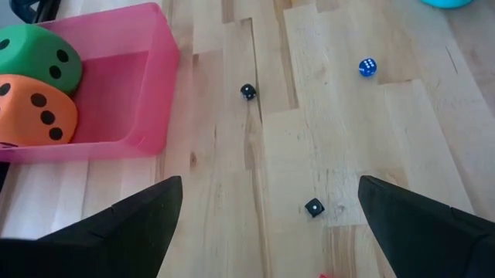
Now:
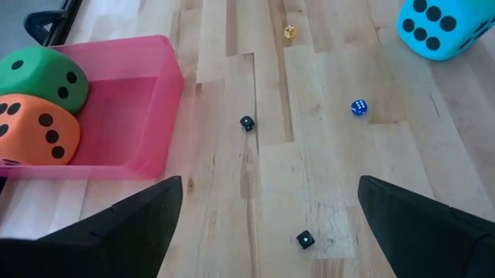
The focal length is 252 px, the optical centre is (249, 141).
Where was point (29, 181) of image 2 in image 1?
[32, 163]
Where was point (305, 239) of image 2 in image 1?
[314, 207]
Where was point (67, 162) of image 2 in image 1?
[67, 142]
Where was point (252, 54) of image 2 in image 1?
[250, 19]
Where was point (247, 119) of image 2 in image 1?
[247, 87]
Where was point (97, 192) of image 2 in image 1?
[99, 172]
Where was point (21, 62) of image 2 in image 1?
[7, 41]
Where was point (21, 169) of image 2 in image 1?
[22, 151]
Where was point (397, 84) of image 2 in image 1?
[409, 39]
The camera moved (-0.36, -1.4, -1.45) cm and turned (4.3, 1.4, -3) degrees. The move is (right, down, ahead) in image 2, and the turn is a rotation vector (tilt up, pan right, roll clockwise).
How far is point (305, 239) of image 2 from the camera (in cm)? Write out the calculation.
Same point in image 1: (314, 207)
Lens distortion: small
With the camera's turn undone = (314, 207) rotated by (-4.3, -1.4, 3) degrees = (305, 230)
Shift in y = 230 − 239 = -9 px, too small to triangulate
Depth by eye ≈ 24.1 cm
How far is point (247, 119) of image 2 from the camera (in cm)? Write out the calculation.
Same point in image 1: (247, 87)
Lens distortion: small
With the camera's turn undone = (247, 87) rotated by (-4.3, -1.4, 3) degrees = (243, 106)
Shift in y = 106 − 119 = -13 px
Pixels from centre = 106 − 141 = -35 px
Depth = (focal length × move down − pixels from centre × move ahead) / shift = (252 × (-1.4) − (-35) × (-1.45)) / (-13) = (-352.8 − 50.75) / (-13) = -403.55 / (-13) = 31.0 cm
